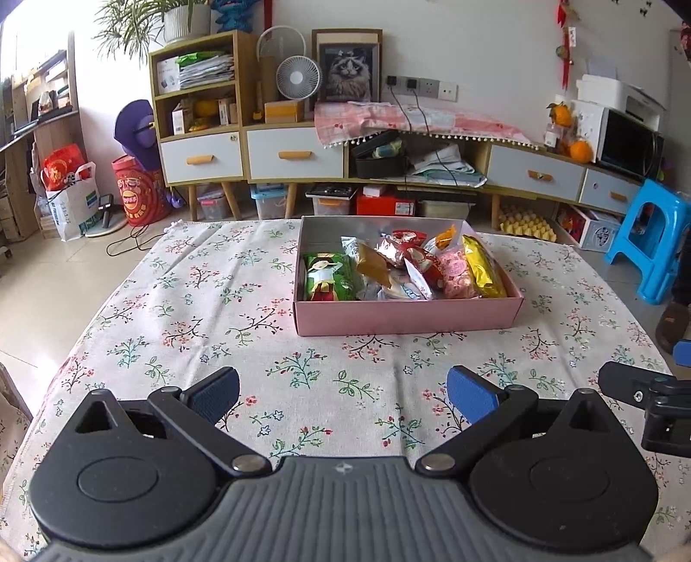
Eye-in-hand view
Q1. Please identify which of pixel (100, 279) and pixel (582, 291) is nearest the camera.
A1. That would be pixel (582, 291).

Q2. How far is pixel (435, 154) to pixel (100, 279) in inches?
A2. Estimated: 44.3 in.

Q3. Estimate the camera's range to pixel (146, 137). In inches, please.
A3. It's 33.7 in away.

